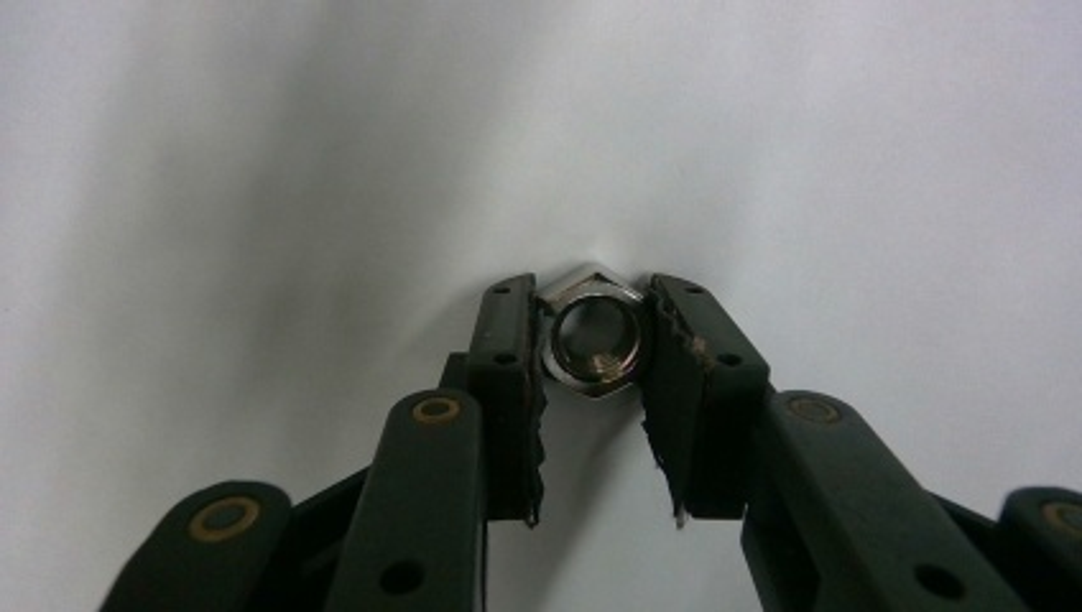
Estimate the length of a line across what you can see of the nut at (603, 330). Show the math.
True size ≈ 1.6 cm
Endpoints: (543, 333), (645, 329)
Apparent size = sqrt((645 - 543)^2 + (333 - 329)^2) = 102 px
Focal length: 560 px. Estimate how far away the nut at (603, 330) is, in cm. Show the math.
Depth = focal length * true size / apparent size = 560 * 1.6 / 102 = 8.8 cm
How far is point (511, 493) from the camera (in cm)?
7.8
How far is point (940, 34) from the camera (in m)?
0.10
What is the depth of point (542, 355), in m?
0.09
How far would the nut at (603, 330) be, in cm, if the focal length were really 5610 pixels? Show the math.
Depth = focal length * true size / apparent size = 5610 * 1.6 / 102 = 88.0 cm
